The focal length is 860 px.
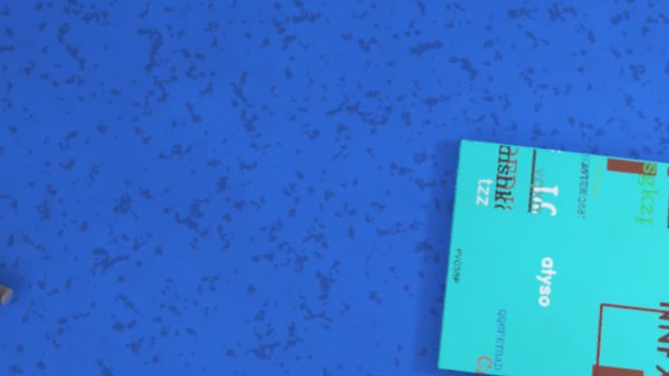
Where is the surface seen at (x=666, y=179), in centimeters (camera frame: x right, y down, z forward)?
(19.9, -0.5, 50.8)

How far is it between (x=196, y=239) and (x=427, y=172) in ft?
0.48

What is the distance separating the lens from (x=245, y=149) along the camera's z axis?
52.8 centimetres

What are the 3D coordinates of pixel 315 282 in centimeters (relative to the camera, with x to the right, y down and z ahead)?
(-1.1, 5.7, 51.6)

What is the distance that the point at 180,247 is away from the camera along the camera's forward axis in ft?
1.71

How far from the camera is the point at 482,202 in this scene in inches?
20.05

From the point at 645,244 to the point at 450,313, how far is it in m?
0.12

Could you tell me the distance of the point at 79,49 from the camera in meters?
0.54

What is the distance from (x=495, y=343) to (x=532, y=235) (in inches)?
2.62

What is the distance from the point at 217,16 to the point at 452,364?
25.7cm

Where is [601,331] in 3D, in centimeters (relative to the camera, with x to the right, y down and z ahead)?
(15.6, 8.4, 49.7)

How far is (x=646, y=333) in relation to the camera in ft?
1.63

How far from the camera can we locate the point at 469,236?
50.7 centimetres

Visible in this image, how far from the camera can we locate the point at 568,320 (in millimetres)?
498

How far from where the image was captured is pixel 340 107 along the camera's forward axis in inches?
20.88

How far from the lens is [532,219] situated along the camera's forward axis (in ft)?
1.66
